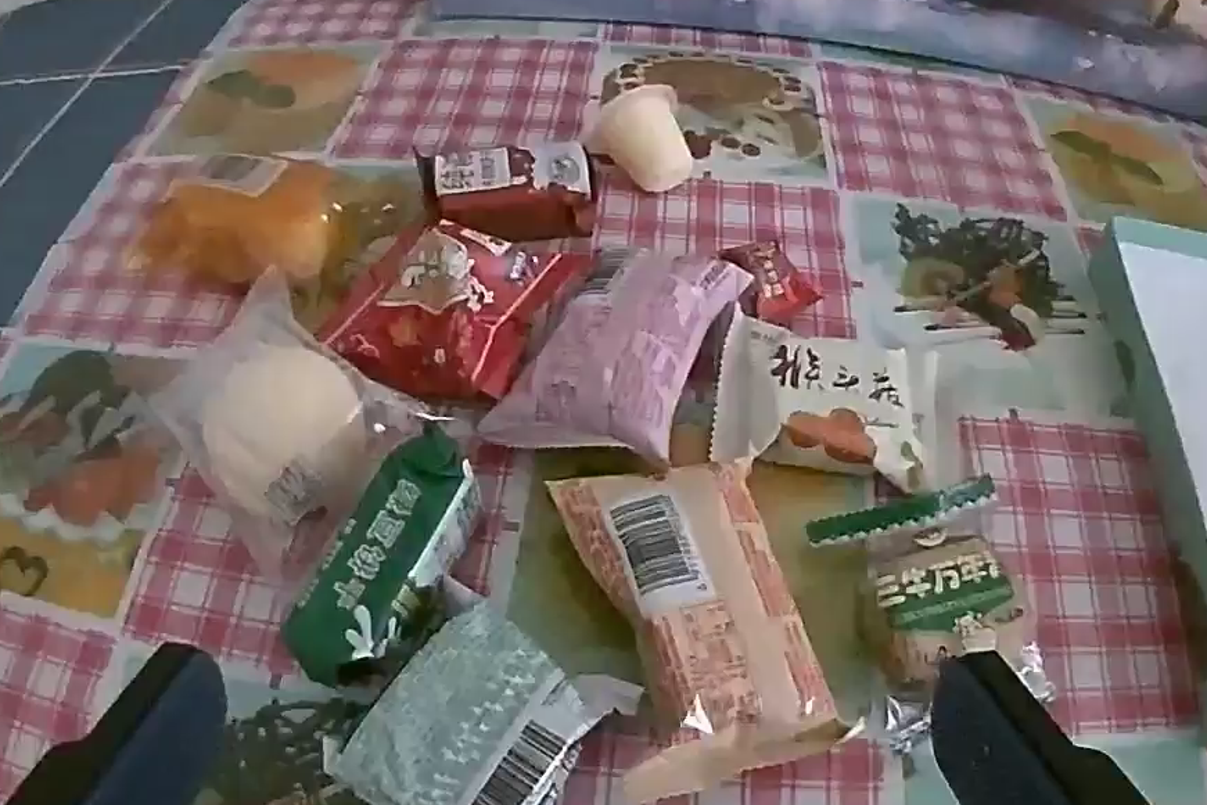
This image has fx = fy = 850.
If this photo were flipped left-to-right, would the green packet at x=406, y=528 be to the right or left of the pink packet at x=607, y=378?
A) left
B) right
B

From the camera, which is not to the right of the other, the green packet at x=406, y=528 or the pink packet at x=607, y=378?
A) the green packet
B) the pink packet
A

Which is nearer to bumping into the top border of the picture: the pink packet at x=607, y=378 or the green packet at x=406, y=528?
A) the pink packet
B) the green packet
A

